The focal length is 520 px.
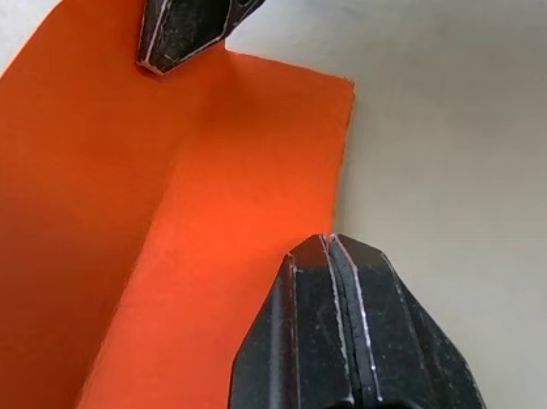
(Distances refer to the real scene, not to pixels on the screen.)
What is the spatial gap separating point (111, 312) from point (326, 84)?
7.5cm

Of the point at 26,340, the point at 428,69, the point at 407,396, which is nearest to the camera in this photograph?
the point at 407,396

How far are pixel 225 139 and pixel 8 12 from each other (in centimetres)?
7.4

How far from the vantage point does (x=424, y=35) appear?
15.2cm

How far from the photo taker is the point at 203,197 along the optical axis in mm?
112

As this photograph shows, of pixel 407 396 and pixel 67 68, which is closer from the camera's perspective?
pixel 407 396

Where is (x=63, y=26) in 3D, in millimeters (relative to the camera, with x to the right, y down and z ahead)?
(-42, -35, 104)

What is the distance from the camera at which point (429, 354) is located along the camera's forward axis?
0.204 feet

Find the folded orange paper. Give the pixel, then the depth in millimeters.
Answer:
(66, 289), 91 millimeters

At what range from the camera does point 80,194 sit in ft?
0.330

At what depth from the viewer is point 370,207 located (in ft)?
0.391

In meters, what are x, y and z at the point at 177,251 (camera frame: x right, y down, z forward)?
(-0.019, 0.010, 0.105)

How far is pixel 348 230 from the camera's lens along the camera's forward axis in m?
0.115

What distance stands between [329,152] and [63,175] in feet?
0.188

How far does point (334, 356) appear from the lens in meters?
0.061

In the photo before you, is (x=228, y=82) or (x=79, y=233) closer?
(x=79, y=233)

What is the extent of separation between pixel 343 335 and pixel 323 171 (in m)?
0.058

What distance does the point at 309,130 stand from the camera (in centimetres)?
12.3
